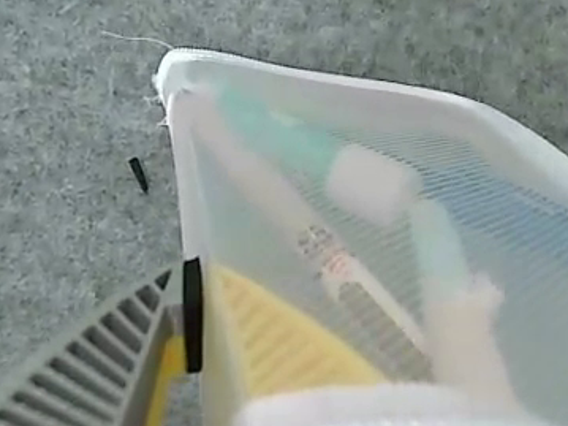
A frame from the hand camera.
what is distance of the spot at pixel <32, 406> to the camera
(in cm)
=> 9.2
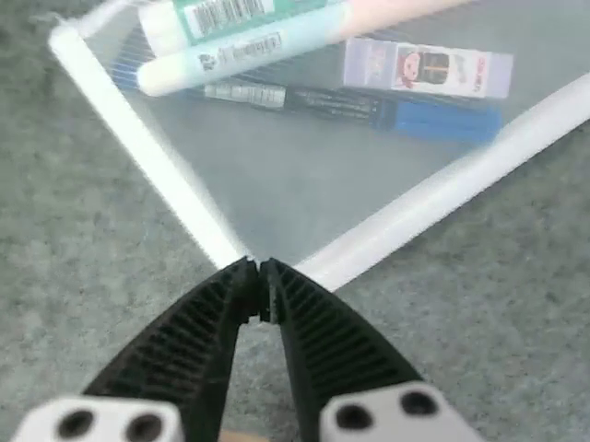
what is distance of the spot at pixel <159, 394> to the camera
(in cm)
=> 8.3
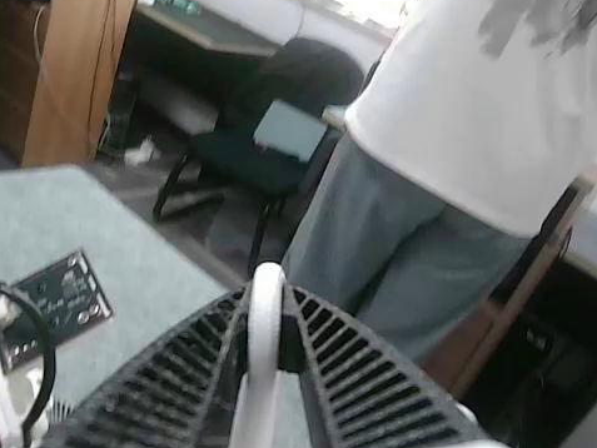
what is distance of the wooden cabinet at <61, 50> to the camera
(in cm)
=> 186.7
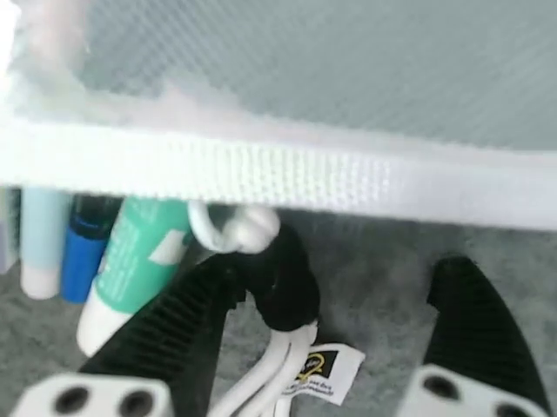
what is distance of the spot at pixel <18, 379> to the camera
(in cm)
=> 14.1
